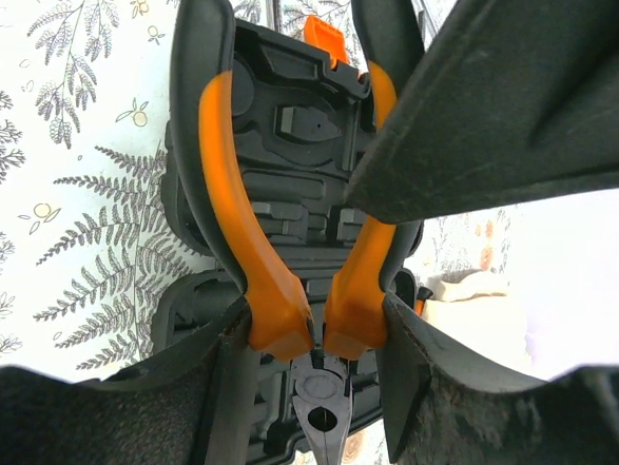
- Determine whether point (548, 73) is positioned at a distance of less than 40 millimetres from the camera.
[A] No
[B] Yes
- [A]
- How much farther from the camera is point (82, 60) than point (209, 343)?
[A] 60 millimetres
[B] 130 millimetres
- [B]
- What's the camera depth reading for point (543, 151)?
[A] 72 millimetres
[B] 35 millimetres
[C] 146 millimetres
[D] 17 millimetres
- [A]
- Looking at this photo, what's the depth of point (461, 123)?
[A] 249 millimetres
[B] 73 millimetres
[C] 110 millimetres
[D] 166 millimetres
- [B]
